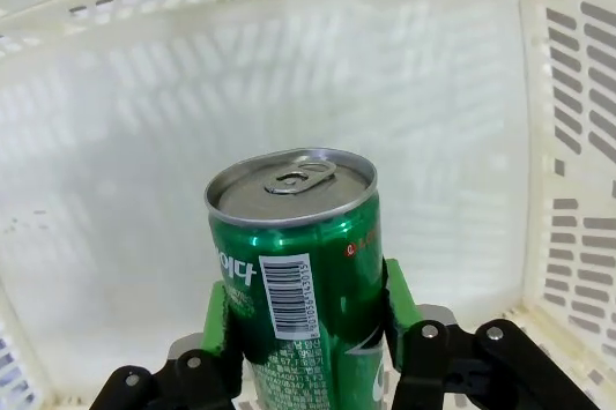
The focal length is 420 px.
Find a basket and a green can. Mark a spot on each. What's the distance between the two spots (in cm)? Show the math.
Basket: at (118, 49), depth ≈ 20.1 cm
Green can: at (295, 213), depth ≈ 10.9 cm
Offset across the image ≈ 11.9 cm
Depth offset = 20.1 - 10.9 = 9.2 cm
Total distance = √(offset across the image² + depth offset²) = √(11.9² + 9.2²) = 15.0 cm
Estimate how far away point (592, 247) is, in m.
0.19
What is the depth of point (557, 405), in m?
0.07
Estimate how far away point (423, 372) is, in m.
0.09
